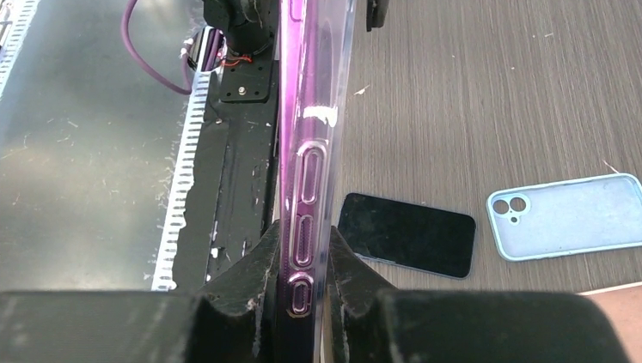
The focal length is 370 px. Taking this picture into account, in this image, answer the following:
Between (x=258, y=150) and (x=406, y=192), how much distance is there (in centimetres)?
19.3

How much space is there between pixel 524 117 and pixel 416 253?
209mm

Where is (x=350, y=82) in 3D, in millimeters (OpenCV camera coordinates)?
(38, -130, 495)

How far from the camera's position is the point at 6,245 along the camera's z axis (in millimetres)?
481

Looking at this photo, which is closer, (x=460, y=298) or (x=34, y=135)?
(x=460, y=298)

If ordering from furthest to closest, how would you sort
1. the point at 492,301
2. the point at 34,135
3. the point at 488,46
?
the point at 34,135, the point at 488,46, the point at 492,301

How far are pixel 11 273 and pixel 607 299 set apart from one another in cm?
68.5

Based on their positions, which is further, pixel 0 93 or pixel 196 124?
pixel 0 93

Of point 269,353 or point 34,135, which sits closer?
point 269,353

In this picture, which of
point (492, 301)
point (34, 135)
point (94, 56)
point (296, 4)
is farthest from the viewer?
point (94, 56)

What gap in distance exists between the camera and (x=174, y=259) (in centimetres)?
44.0

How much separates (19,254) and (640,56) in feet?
2.663

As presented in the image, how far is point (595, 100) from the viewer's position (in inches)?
17.11

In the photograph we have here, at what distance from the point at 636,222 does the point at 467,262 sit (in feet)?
0.564

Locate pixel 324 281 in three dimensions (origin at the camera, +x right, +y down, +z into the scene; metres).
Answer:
(0.001, 0.024, 0.087)

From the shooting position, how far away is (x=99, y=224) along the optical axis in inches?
18.57

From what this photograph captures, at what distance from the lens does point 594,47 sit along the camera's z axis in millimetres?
459

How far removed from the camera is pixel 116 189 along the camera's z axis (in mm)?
487

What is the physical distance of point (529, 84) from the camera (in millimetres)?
455

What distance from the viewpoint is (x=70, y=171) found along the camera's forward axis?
51.0cm

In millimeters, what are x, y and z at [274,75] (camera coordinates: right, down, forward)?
(-65, -148, 517)

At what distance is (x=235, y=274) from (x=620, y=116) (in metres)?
0.499

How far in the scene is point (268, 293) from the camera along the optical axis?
80mm
